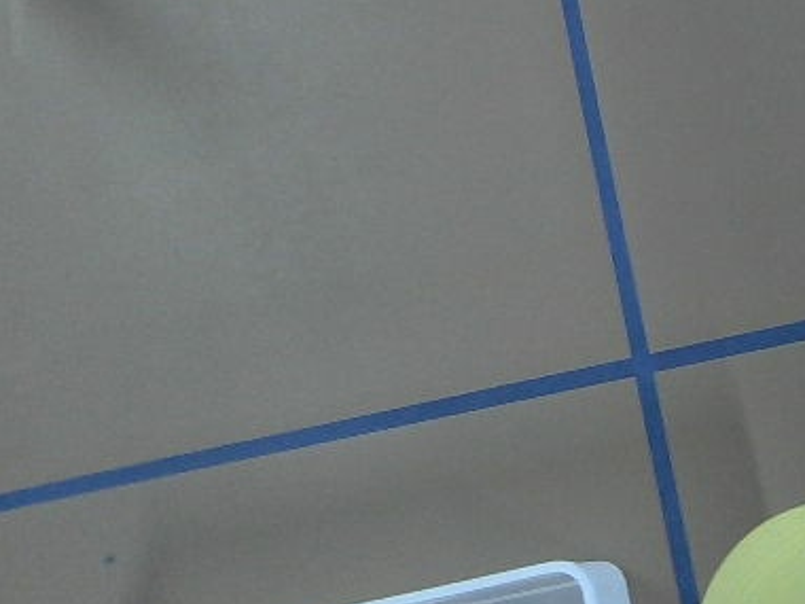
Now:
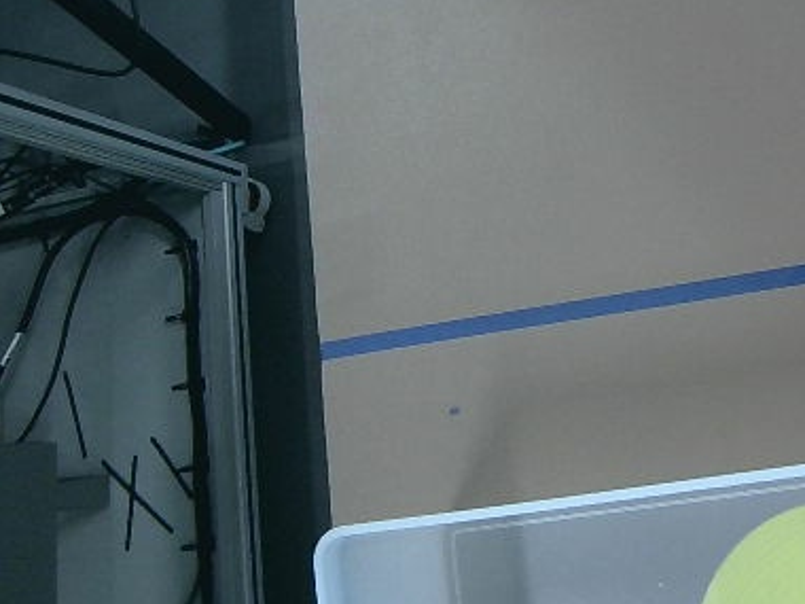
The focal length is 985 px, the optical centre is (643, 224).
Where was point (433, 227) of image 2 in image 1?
[95, 380]
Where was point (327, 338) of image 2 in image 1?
out of view
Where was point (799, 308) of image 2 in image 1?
[423, 444]
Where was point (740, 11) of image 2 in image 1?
[376, 167]
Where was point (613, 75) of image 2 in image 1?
[263, 229]
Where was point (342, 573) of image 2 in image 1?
out of view
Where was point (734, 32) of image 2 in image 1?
[370, 187]
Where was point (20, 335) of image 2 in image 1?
out of view
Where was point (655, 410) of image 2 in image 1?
[293, 548]
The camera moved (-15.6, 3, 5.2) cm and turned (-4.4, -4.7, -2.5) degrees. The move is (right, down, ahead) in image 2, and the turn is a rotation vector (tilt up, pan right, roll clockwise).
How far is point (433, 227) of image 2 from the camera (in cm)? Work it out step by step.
Match in image 1: (95, 380)
Lens distortion: small
With the camera's turn undone = (95, 380) rotated by (4.4, 4.7, 2.5) degrees = (196, 277)
Parallax in x = 196 - 433 = -237 px
Pixels from centre = 196 - 643 = -447 px
Depth = (focal length * move right - pixels from centre * move ahead) / parallax = (985 * (-15.6) - (-447) * 5.2) / (-237) = (-15366 - (-2324.4)) / (-237) = -13041.6 / (-237) = 55.0 cm
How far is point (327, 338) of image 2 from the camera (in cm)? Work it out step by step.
Match in image 1: out of view, so can't triangulate
Depth by eye ≈ 55.3 cm
